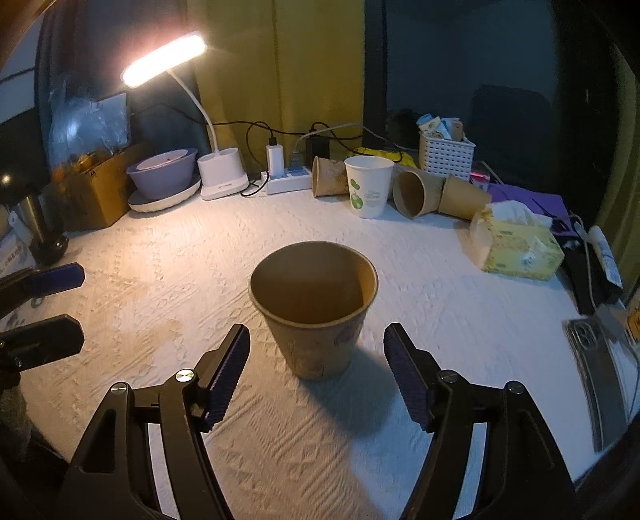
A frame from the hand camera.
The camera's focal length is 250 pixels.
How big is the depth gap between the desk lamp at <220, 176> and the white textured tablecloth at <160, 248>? About 149 mm
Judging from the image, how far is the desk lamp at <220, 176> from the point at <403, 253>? About 386 mm
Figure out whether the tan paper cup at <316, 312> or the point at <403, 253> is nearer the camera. The tan paper cup at <316, 312>
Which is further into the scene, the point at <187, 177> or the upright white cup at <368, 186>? The point at <187, 177>
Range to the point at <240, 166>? About 474 mm
